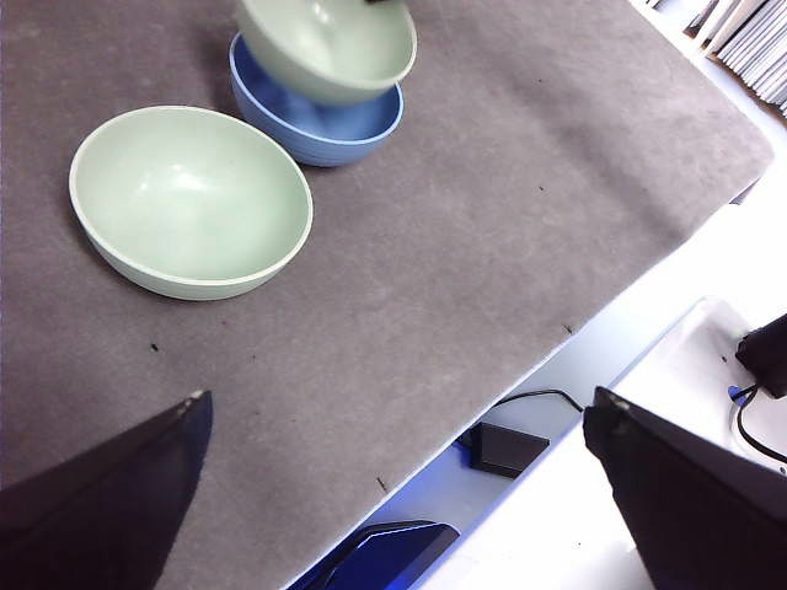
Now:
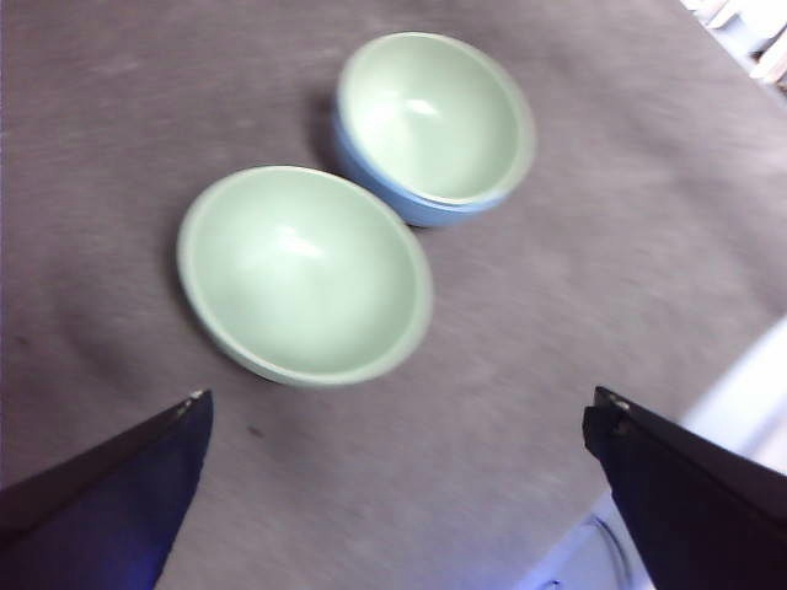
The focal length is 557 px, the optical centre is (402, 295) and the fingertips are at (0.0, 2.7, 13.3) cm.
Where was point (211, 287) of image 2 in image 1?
[104, 217]
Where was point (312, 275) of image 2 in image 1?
[204, 206]
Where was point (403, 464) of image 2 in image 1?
[302, 370]
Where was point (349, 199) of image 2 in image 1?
[238, 134]
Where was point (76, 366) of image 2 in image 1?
out of view
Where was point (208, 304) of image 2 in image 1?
[100, 231]
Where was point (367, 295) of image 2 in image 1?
[262, 223]
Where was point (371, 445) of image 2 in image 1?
[270, 355]
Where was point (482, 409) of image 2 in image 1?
[381, 323]
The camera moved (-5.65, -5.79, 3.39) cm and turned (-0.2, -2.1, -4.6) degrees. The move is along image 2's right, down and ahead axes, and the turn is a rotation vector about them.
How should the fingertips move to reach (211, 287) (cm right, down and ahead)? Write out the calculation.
Same point in image 1: (104, 217)
Lens distortion: small
With the camera's turn undone = (104, 217) rotated by (0.2, 2.1, 4.6) degrees = (137, 194)
Disparity in y = 194 - 287 = -93 px
Pixels from centre = 194 - 295 = -101 px
Depth = (focal length · move down - pixels from centre · move ahead) / disparity = (557 · (-5.79) - (-101) · 3.39) / (-93) = (-3225.03 - (-342.39)) / (-93) = -2882.64 / (-93) = 31.0 cm
Right of the camera = (x - centre x) · depth / focal length = (211 - 402) · 31.0 / 557 = -10.6 cm
Down from the camera = (y - centre y) · depth / focal length = (287 - 295) · 31.0 / 557 = -0.4 cm
From the fingertips = (right, down, depth) - fingertips = (-10.6, -0.4, 31.0) - (0.0, 2.7, 13.3) = (-10.6, -3.1, 17.7) cm
Would closing now pinch that exact spot? no
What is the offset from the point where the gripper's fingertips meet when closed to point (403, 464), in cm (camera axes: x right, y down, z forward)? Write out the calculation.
Same point in image 1: (302, 370)
Lens distortion: small
With the camera's turn undone = (302, 370) rotated by (0.2, 2.1, 4.6) degrees = (317, 360)
Disparity in y = 360 - 464 = -104 px
Pixels from centre = 360 - 295 = 65 px
Depth = (focal length · move down - pixels from centre · move ahead) / disparity = (557 · (-5.79) - 65 · 3.39) / (-104) = (-3225.03 - 220.35) / (-104) = -3445.38 / (-104) = 33.1 cm
Right of the camera = (x - centre x) · depth / focal length = (403 - 402) · 33.1 / 557 = 0.1 cm
Down from the camera = (y - centre y) · depth / focal length = (464 - 295) · 33.1 / 557 = 10.0 cm
From the fingertips = (right, down, depth) - fingertips = (0.1, 10.0, 33.1) - (0.0, 2.7, 13.3) = (0.1, 7.3, 19.8) cm
Would closing now pinch that exact spot? no
